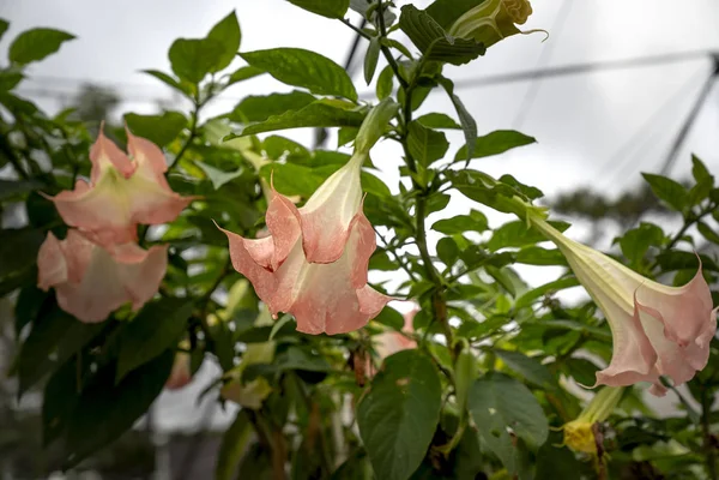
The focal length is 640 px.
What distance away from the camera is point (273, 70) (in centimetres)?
35

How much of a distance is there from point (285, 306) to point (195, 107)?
0.29m

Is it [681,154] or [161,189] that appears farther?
[681,154]

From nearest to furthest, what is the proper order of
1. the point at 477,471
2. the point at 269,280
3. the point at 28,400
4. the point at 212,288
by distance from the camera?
the point at 269,280
the point at 477,471
the point at 212,288
the point at 28,400

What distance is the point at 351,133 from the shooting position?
14.0 inches

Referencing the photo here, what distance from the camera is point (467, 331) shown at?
0.39 meters

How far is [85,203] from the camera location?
0.41 m

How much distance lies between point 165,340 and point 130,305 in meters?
0.12

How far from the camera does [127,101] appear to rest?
6.15 ft

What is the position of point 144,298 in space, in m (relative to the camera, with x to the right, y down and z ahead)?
(-0.15, 0.04, 0.45)

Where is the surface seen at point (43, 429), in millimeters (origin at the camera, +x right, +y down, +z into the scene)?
(-252, 151, 515)

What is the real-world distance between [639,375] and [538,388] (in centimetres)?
15

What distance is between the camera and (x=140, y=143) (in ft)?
1.38

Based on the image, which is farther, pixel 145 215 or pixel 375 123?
pixel 145 215

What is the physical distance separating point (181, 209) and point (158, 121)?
0.08m

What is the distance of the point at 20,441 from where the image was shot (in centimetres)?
274

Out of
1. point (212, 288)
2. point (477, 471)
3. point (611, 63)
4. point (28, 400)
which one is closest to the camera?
point (477, 471)

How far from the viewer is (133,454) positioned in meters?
2.84

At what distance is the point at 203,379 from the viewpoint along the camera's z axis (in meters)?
2.33

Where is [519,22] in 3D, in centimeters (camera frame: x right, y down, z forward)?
(7, -10, 29)

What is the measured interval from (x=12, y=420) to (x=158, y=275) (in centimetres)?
282

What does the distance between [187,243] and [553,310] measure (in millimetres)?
280

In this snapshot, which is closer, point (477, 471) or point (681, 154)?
point (477, 471)
